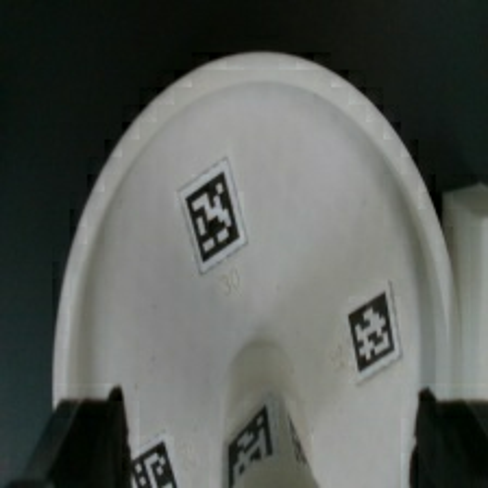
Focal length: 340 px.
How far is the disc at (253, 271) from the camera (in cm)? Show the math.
Real size ≈ 17.4 cm
Edges: (68, 271), (447, 271)
Size in pixels = 447 - 68 = 379 px
Depth = focal length * real size / size in pixels = 340 * 17.4 / 379 = 15.6 cm
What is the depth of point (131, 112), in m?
0.16
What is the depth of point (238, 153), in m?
0.16
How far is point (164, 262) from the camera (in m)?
0.17
